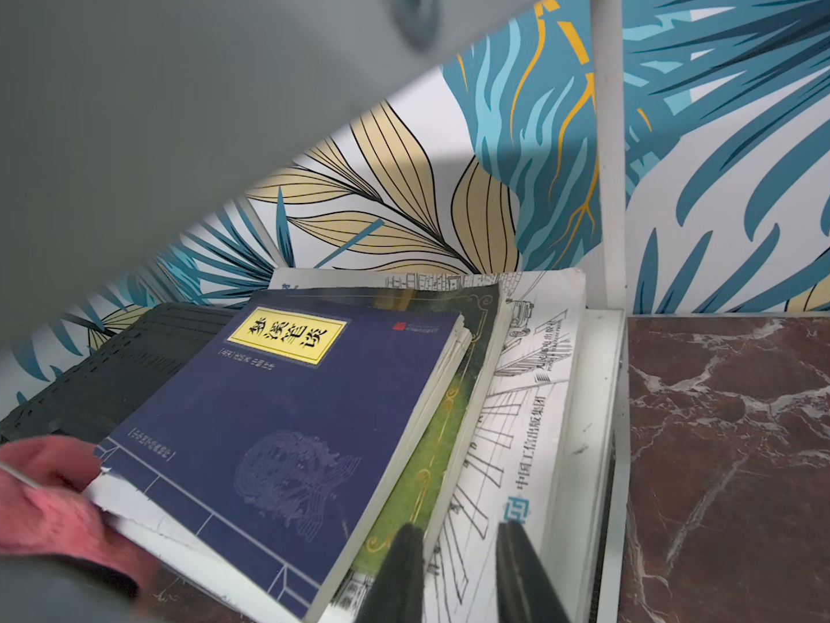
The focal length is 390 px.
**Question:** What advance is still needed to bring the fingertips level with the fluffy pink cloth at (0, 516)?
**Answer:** ~6.8 cm

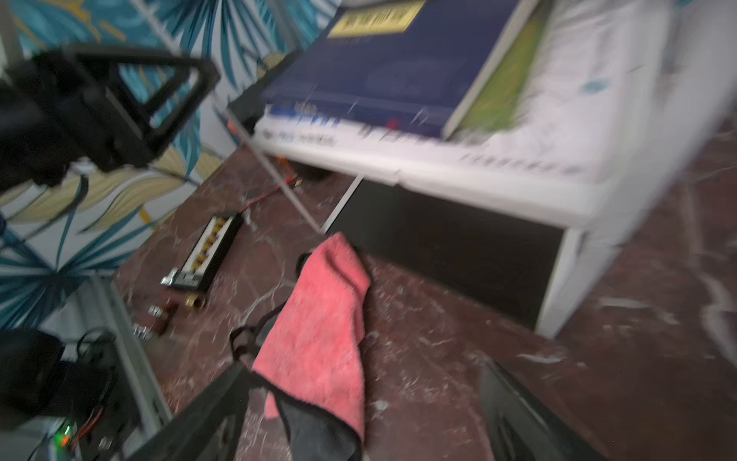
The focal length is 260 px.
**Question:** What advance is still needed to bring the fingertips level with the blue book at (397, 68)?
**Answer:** ~14.1 cm

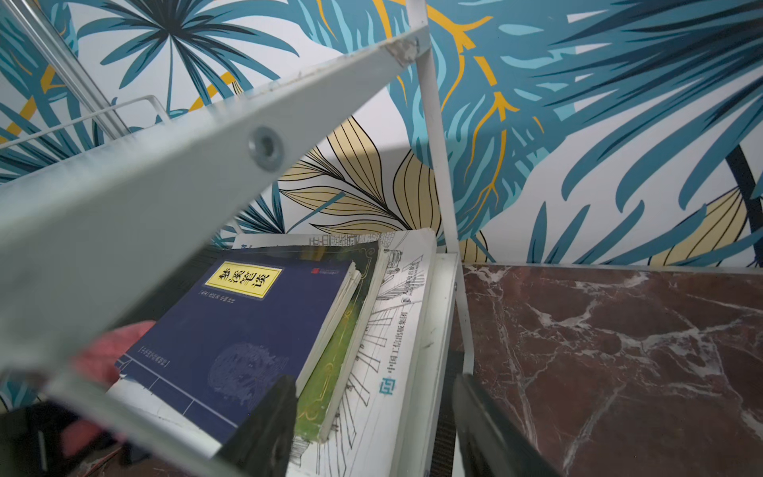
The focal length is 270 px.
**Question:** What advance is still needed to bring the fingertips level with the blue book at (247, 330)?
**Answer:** ~9.4 cm

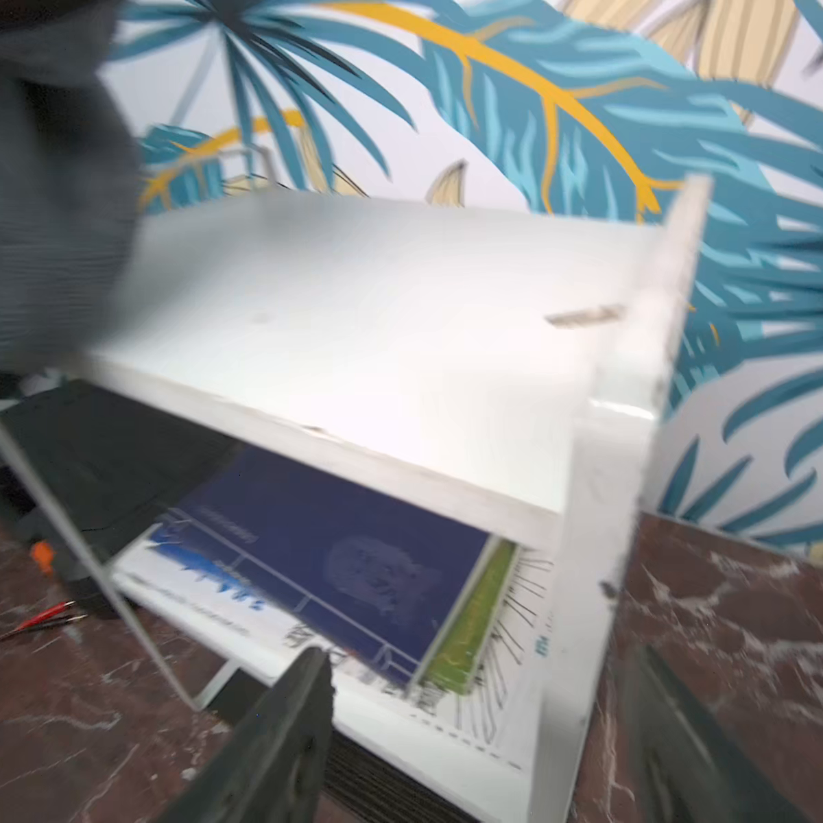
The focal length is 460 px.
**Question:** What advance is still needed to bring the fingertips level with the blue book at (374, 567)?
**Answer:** ~12.1 cm

